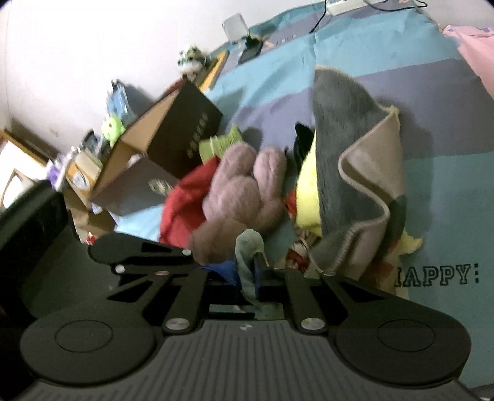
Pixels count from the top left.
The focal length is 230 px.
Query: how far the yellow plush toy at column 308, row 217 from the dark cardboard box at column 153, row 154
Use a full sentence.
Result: The yellow plush toy at column 308, row 217 and the dark cardboard box at column 153, row 154 sit about 23 cm from each other.
